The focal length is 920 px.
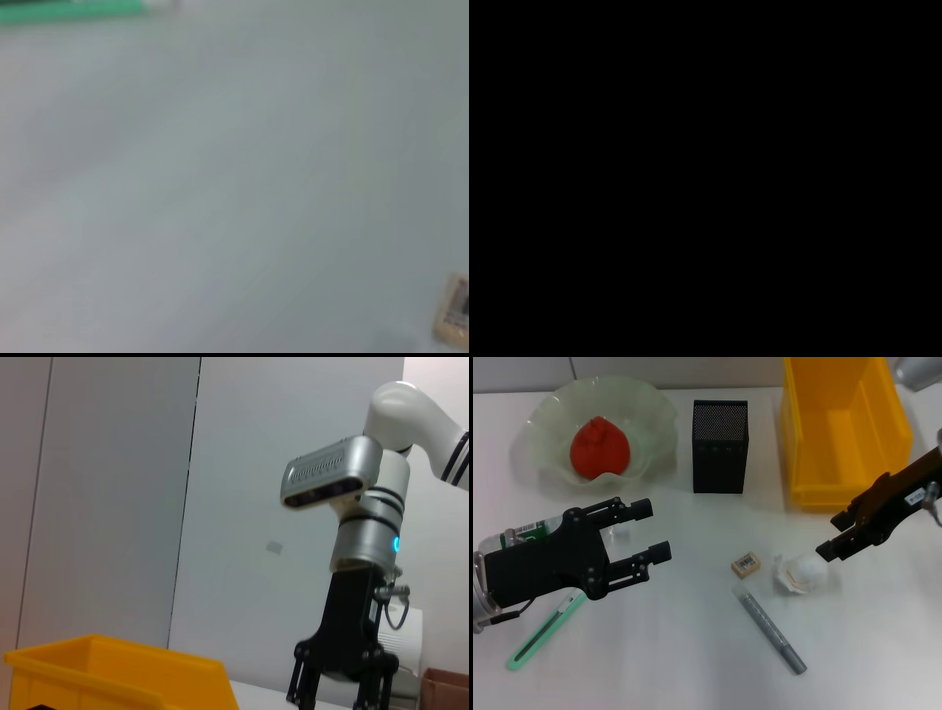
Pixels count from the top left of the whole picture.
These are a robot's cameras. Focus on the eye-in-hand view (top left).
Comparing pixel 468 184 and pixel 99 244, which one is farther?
pixel 99 244

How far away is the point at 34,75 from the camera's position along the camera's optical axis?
428 mm

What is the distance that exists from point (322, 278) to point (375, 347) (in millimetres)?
33

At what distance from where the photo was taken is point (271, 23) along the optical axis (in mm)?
397

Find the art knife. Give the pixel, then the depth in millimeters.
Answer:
(46, 5), 424 millimeters

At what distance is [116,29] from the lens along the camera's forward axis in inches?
16.71

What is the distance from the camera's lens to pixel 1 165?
0.411 meters

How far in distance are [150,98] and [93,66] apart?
3.6 centimetres

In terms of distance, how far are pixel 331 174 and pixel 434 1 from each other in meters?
0.087

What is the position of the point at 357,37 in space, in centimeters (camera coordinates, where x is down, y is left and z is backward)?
(-5.8, -5.1, -38.0)

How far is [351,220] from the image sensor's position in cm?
34.5

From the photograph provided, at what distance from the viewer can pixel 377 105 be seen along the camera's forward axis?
36.3 cm

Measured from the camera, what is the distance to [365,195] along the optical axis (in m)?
0.347

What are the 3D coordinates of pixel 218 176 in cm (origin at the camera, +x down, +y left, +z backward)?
(0.0, 0.7, -37.3)

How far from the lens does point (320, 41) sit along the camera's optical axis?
385 millimetres

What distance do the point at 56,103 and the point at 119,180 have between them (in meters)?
0.053

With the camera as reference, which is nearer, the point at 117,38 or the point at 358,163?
the point at 358,163
